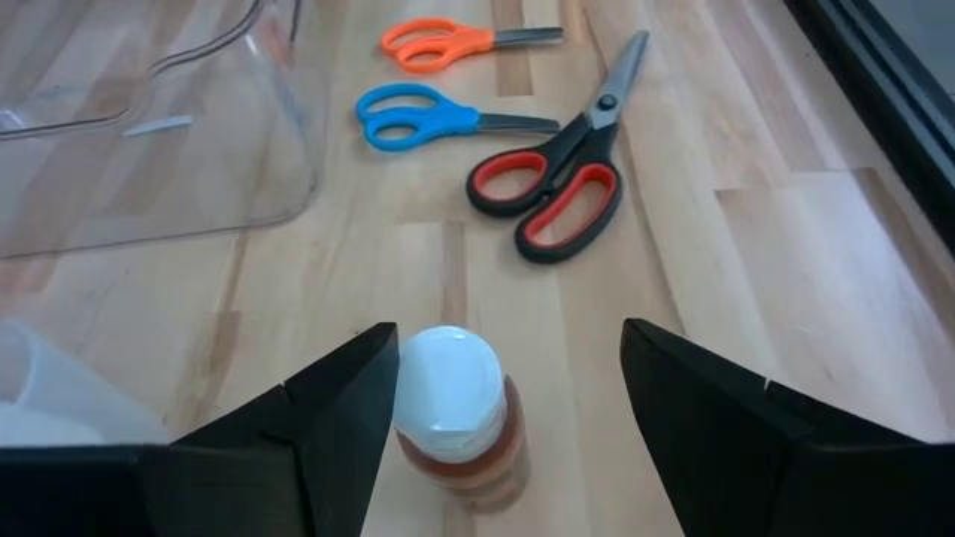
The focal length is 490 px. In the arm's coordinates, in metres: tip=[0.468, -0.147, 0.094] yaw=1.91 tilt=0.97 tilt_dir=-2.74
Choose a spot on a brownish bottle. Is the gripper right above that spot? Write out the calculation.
Brownish bottle: pixel (455, 410)
Where the gripper would land: (525, 459)
Gap right in the picture ≈ -0.016 m
Gap up in the picture ≈ -0.012 m, ignoring height (the point only appears above the landing spot because of the viewpoint)
Picture right, in the arm's axes = (cos(yaw), sin(yaw)) = (cos(1.91), sin(1.91)) = (-0.333, 0.943)
Picture up, in the arm's axes = (-sin(yaw), cos(yaw)) = (-0.943, -0.333)
Move = gap right × picture right + gap up × picture up = -0.016 × (-0.333, 0.943) + (-0.012) × (-0.943, -0.333) = (0.017, -0.011) m
New position = tip + move = (0.468, -0.147) + (0.017, -0.011) = (0.485, -0.158) m
Length of the move = √(0.017² + (-0.011)²) = 0.02025 m
Lined up (within 0.02 m)? 0.02025 ≥ 0.02, so no
